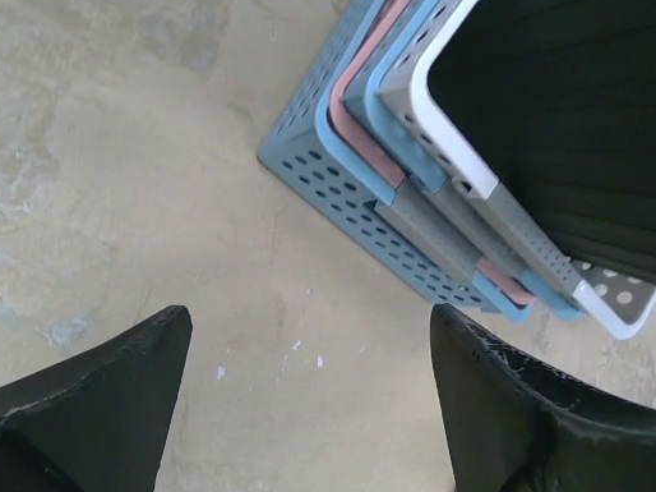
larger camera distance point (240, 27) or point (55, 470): point (240, 27)
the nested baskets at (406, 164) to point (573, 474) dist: 19.3 centimeters
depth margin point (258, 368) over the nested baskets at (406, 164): 6.8 centimeters
